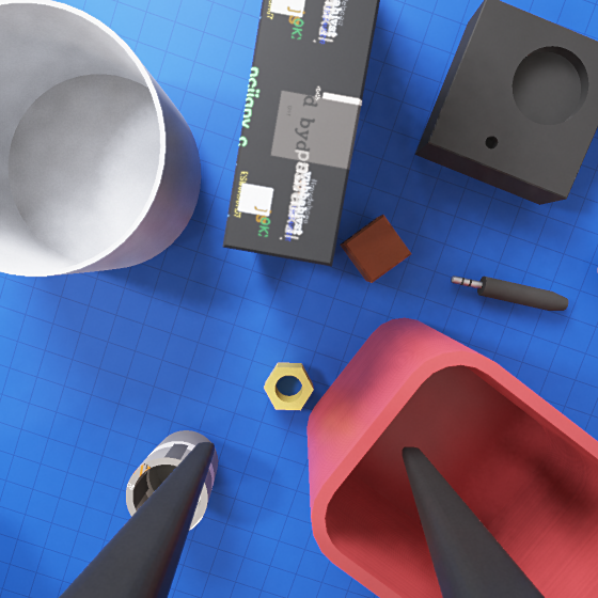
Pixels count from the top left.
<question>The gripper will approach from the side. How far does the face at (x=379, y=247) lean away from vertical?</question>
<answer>90 deg.</answer>
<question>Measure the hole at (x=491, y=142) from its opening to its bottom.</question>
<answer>0.5 centimetres.</answer>
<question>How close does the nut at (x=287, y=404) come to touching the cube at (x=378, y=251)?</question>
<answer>4.8 centimetres.</answer>
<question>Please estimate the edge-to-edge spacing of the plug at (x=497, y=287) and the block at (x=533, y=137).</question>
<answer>3.7 centimetres.</answer>
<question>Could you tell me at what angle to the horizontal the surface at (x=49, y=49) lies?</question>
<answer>89 deg.</answer>
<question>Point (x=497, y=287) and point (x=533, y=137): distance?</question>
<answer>6.3 centimetres.</answer>
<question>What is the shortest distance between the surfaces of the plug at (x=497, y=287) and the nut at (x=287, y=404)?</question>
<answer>7.7 centimetres.</answer>
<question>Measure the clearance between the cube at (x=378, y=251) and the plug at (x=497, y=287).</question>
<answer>2.4 centimetres.</answer>
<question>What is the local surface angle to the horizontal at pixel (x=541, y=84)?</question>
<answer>0 deg.</answer>
